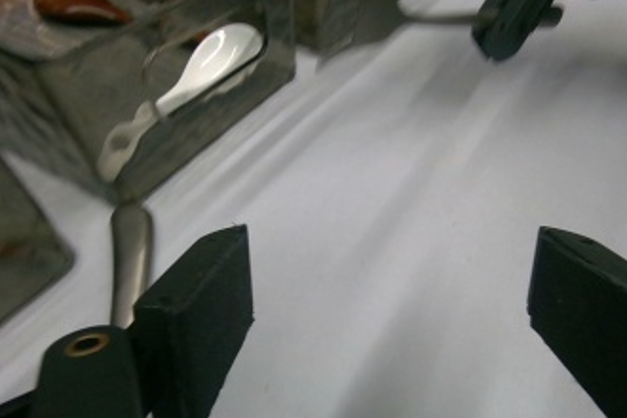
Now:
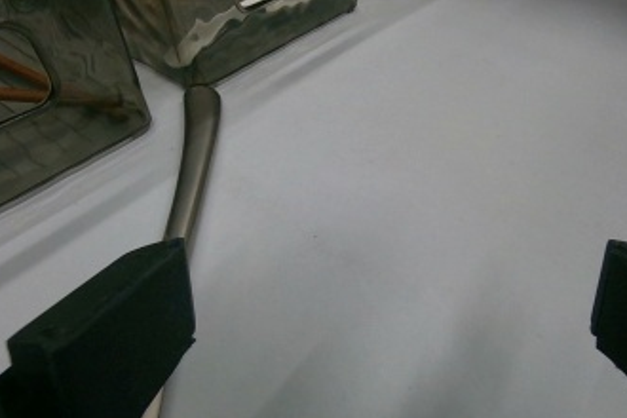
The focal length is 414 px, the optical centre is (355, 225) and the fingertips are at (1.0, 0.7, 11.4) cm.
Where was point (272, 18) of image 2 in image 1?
[204, 107]
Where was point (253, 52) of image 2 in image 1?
[185, 150]
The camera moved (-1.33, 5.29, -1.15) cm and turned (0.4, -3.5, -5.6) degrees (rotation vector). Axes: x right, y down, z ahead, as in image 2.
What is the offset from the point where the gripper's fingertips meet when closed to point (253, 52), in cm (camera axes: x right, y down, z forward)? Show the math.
Match in image 1: (185, 150)
Lens distortion: small
Without the rotation = (185, 150) rotated by (-0.4, 3.5, 5.6) degrees = (222, 140)
Parallax in y = 140 - 52 = 88 px
Pixels from centre = 140 - 225 = -85 px
Depth = (focal length * move down - pixels from centre * move ahead) / parallax = (414 * 5.29 - (-85) * (-1.15)) / 88 = (2190.06 - 97.75) / 88 = 2092.31 / 88 = 23.8 cm
Right of the camera ~ -5.9 cm
Down from the camera ~ -10.1 cm
From the fingertips = (right, down, depth) - fingertips = (-5.9, -10.1, 23.8) - (1.0, 0.7, 11.4) = (-6.9, -10.8, 12.4) cm
Between the fingers? no
